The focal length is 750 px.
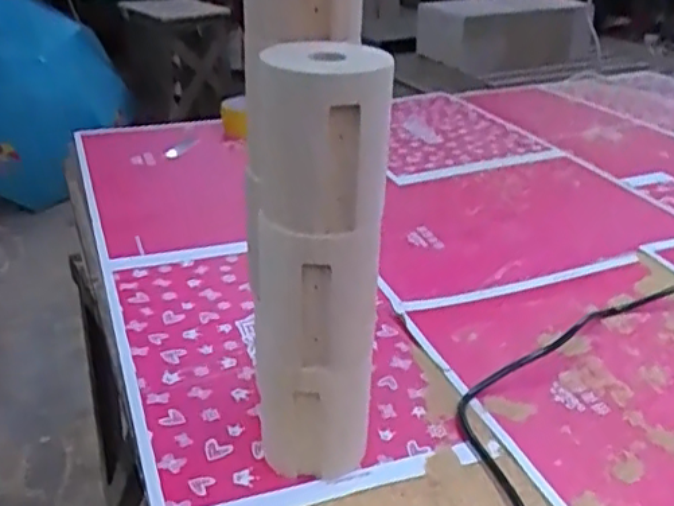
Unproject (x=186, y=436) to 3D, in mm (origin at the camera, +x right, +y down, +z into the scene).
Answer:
(-117, 143, 586)

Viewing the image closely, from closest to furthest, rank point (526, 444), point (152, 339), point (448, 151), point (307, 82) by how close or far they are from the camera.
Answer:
1. point (307, 82)
2. point (526, 444)
3. point (152, 339)
4. point (448, 151)

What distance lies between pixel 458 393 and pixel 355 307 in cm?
20.2

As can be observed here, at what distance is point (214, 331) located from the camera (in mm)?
725

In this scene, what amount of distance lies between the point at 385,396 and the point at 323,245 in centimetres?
22.3

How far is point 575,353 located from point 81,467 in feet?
3.766

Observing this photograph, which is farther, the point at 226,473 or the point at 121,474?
the point at 121,474

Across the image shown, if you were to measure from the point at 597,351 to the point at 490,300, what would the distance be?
0.439 feet

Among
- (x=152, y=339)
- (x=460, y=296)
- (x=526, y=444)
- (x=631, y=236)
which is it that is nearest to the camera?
(x=526, y=444)

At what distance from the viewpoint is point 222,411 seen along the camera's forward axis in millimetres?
621

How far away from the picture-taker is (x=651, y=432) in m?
0.606

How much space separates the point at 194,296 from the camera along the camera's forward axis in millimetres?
795

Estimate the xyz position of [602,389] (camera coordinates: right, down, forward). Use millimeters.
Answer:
(232, 120, 657)

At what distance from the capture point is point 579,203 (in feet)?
3.407

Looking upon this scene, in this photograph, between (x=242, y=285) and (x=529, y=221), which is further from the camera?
(x=529, y=221)

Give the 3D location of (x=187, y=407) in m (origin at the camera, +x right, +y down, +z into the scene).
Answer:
(-0.124, 0.128, 0.625)

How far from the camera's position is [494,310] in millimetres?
779

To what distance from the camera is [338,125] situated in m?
0.442

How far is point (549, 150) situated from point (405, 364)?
2.148ft

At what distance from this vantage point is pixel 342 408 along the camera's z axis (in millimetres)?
530

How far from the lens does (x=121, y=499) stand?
3.553 feet

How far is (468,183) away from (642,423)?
537 millimetres

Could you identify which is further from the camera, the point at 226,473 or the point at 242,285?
the point at 242,285
